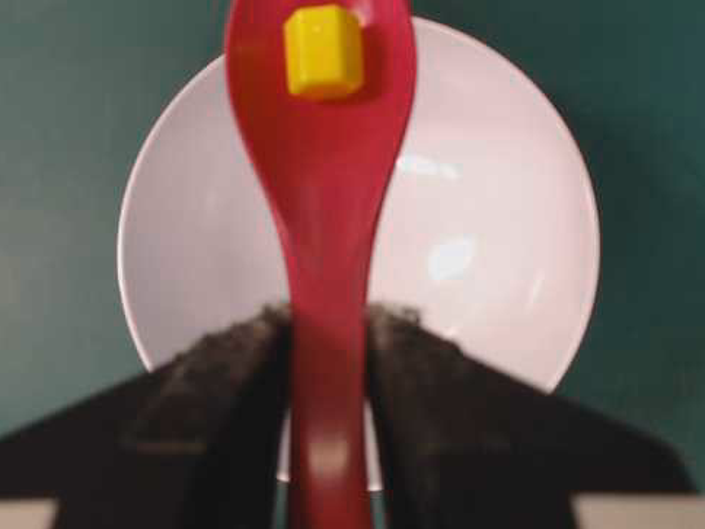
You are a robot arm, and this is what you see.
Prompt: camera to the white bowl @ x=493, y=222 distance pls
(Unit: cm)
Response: 34.3 centimetres

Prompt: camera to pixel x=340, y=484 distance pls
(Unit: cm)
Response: 15.5 centimetres

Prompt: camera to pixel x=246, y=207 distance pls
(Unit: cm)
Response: 35.3 centimetres

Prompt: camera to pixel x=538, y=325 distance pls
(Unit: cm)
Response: 31.1 centimetres

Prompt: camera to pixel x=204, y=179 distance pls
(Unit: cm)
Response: 33.7 centimetres

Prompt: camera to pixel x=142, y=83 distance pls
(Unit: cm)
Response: 38.3 centimetres

